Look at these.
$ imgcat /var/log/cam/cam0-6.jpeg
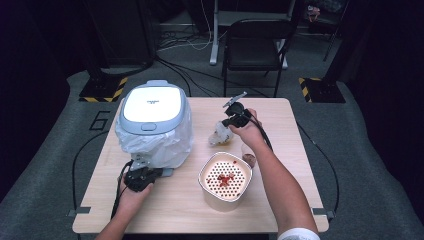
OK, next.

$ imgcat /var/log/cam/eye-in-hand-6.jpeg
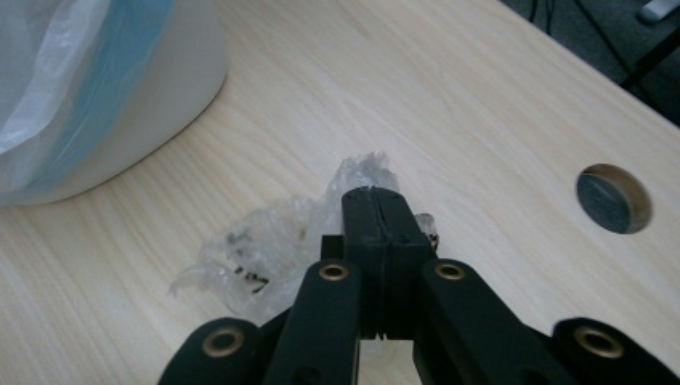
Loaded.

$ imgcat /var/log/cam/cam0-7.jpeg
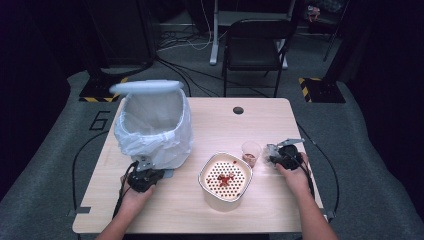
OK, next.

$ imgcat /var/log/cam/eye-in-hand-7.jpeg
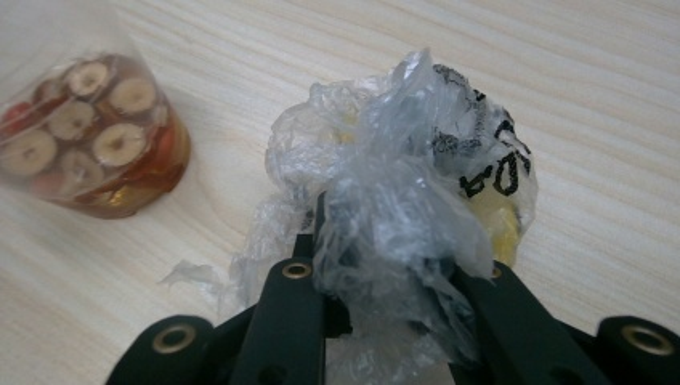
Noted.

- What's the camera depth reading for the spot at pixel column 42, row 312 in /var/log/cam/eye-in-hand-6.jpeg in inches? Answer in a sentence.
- The spot at pixel column 42, row 312 in /var/log/cam/eye-in-hand-6.jpeg lies at roughly 7.5 inches from the camera.
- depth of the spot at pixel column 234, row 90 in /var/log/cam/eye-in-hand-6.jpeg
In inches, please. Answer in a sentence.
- Relative to the camera, the spot at pixel column 234, row 90 in /var/log/cam/eye-in-hand-6.jpeg sits at a depth of 9.9 inches.
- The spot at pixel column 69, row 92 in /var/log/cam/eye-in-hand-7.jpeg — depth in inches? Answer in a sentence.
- The camera is separated from the spot at pixel column 69, row 92 in /var/log/cam/eye-in-hand-7.jpeg by 4.5 inches.
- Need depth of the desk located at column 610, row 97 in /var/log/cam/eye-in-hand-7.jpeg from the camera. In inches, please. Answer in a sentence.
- The desk located at column 610, row 97 in /var/log/cam/eye-in-hand-7.jpeg lies at roughly 5.5 inches from the camera.
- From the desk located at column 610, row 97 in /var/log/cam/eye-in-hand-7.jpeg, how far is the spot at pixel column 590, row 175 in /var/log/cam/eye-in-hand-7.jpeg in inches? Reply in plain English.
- Straight-line distance, the desk located at column 610, row 97 in /var/log/cam/eye-in-hand-7.jpeg to the spot at pixel column 590, row 175 in /var/log/cam/eye-in-hand-7.jpeg: 1.5 inches.
